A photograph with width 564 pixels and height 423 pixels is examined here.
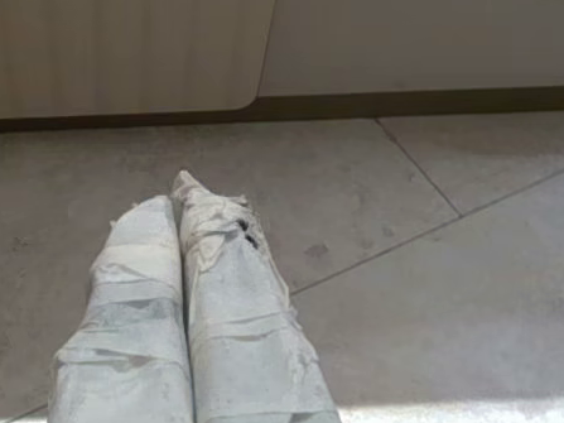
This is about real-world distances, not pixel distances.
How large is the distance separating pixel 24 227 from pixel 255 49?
0.294 metres

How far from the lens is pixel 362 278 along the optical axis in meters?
0.830

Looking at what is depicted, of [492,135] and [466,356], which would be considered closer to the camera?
[466,356]

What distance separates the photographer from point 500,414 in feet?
2.514

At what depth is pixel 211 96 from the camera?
2.807ft

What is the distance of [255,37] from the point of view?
2.626 feet

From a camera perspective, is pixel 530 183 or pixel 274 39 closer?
pixel 274 39

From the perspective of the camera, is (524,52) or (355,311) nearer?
(355,311)

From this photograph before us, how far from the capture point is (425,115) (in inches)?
38.17

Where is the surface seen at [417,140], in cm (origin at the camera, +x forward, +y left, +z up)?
(94.7, -14.1, 7.6)

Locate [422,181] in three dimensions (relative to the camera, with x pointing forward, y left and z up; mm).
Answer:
(914, -142, 30)

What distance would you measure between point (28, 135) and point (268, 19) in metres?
0.297

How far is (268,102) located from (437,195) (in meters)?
0.203

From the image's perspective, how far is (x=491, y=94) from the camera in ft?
3.143

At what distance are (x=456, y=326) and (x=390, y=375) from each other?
8.7 centimetres

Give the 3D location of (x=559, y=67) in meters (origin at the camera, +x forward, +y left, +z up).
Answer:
(0.930, -0.280, 0.147)

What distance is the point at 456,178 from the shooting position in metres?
0.922

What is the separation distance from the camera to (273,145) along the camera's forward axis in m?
0.917

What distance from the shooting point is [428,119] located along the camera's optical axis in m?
0.967

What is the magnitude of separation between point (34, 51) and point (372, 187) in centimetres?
38.1

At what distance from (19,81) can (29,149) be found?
9.9 centimetres
